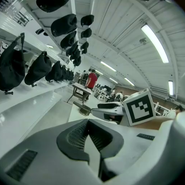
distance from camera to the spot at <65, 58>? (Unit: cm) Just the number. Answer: 105
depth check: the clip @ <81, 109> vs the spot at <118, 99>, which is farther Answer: spot at <118, 99>
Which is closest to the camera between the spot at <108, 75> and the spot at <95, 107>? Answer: spot at <95, 107>
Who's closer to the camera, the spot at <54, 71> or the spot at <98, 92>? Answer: spot at <54, 71>
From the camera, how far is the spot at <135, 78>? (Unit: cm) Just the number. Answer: 364
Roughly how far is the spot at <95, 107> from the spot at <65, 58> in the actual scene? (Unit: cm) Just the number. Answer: 235
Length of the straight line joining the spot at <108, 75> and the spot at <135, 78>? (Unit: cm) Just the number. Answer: 227
